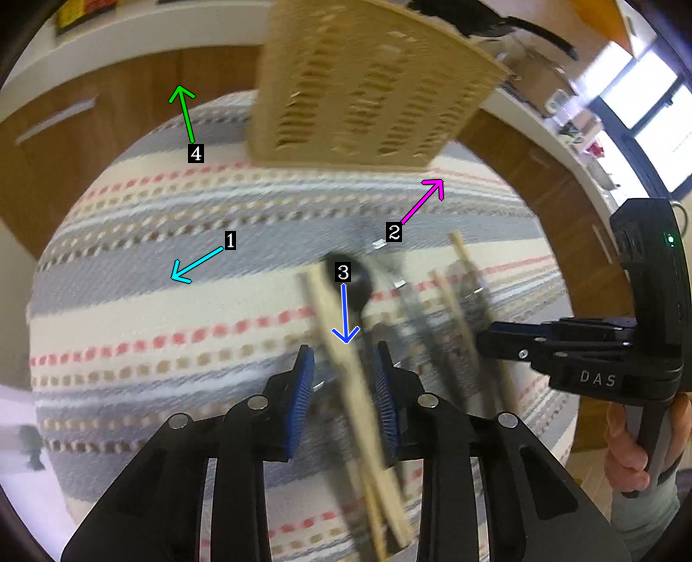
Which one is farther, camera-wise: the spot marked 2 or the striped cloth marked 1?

I think the spot marked 2.

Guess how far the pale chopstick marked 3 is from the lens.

I'd say 0.159 metres.

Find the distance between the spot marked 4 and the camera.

Looks like 0.190 metres.

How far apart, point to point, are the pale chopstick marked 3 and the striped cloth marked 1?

Best guess: 0.114 metres.

